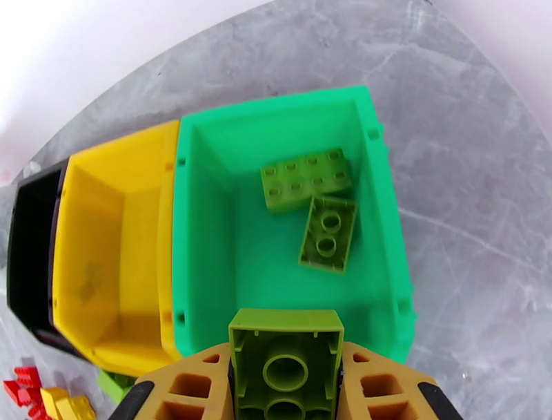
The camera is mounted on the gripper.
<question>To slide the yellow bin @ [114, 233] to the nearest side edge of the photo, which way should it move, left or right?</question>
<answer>left</answer>
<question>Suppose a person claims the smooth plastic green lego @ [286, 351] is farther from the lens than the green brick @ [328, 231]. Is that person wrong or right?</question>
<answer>wrong</answer>
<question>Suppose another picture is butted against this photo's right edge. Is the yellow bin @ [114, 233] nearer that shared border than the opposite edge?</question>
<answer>no</answer>
